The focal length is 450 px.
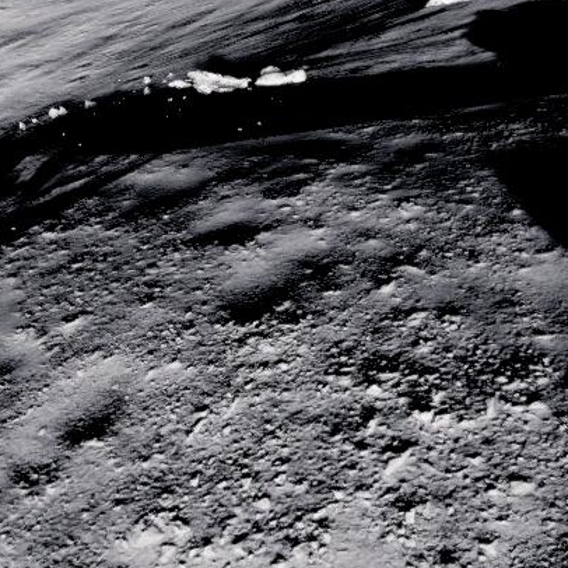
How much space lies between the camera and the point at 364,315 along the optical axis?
115 inches

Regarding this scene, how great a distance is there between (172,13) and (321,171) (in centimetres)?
3649

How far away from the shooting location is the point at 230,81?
36.7 ft

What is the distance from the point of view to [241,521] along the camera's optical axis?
202cm

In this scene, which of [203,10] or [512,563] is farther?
[203,10]

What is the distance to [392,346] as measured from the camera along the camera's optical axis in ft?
8.84

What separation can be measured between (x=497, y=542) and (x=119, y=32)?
4073 centimetres

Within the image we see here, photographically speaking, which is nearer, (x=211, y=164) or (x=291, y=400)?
(x=291, y=400)

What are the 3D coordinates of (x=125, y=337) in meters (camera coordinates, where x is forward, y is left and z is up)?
(3.14, 1.14, -0.40)

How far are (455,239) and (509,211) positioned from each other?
1.88ft

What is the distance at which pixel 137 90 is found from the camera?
20.8m

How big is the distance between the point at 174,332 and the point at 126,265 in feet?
3.68

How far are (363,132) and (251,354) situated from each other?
3.81 m

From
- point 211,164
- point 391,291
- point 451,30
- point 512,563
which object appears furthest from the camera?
point 451,30

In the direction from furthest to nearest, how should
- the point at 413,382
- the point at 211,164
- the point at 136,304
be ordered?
the point at 211,164 > the point at 136,304 > the point at 413,382

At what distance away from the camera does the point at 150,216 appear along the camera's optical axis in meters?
4.57

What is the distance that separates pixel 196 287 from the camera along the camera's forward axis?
3477 millimetres

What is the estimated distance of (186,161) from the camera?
5.54 m

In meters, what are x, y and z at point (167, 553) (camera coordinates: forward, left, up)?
(1.95, 0.55, -1.27)

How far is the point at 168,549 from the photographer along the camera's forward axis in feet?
6.44

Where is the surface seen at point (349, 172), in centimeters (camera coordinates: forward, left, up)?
(466, -64, 107)

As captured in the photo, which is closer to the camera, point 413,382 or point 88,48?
point 413,382

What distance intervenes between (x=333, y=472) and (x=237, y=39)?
2473 centimetres
